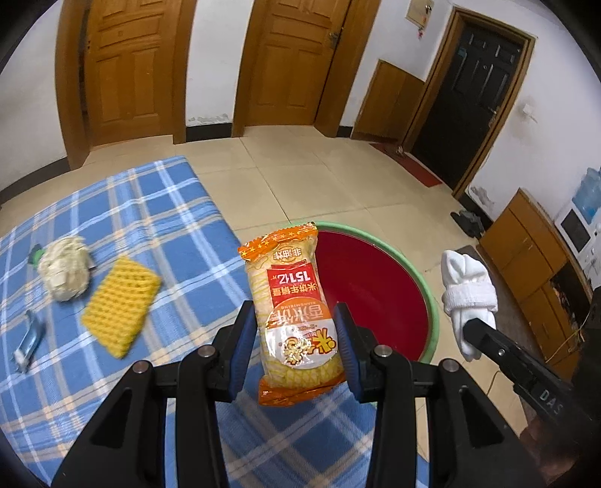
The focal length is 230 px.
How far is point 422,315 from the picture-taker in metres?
0.25

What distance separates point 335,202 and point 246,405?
4.036 feet

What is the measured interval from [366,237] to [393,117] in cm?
235.8

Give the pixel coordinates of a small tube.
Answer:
(30, 340)

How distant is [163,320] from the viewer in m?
0.16

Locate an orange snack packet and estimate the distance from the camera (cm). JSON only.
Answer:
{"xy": [291, 300], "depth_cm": 11.1}

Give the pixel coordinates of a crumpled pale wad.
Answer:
(68, 268)

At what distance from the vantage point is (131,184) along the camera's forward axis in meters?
0.26

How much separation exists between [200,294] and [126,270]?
7.5cm

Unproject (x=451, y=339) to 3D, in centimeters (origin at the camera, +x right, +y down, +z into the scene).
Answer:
(70.7, 41.8, 83.1)

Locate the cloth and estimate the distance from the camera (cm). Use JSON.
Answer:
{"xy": [468, 285], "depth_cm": 13.5}

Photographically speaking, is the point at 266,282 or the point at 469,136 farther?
the point at 469,136

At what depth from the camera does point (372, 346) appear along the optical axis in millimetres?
79

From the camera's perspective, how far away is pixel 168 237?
219 millimetres

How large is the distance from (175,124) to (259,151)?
659 millimetres

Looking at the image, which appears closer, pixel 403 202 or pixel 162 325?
pixel 162 325

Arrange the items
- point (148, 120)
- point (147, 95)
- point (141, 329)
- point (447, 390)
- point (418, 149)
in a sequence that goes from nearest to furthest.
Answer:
point (447, 390) < point (141, 329) < point (147, 95) < point (148, 120) < point (418, 149)

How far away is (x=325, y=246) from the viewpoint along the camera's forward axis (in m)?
0.34

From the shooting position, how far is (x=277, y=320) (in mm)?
105

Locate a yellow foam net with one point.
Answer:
[120,304]

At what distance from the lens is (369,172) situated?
5.461 ft

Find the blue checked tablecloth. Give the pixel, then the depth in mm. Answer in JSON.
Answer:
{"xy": [169, 233], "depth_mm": 222}

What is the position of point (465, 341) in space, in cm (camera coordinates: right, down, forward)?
(12.6, 6.9, 12.9)
